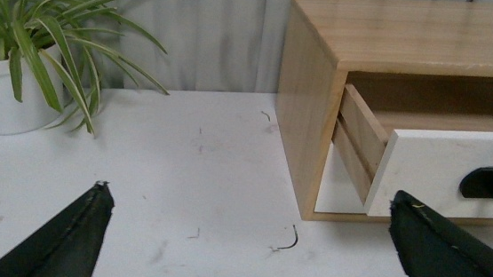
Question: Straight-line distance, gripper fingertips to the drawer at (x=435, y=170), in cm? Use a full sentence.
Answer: The straight-line distance between the gripper tips and the drawer at (x=435, y=170) is 22cm.

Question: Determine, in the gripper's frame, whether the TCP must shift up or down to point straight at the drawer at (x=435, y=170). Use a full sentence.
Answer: In the gripper's own frame, pointing straight at the drawer at (x=435, y=170) requires the gripper to move down.

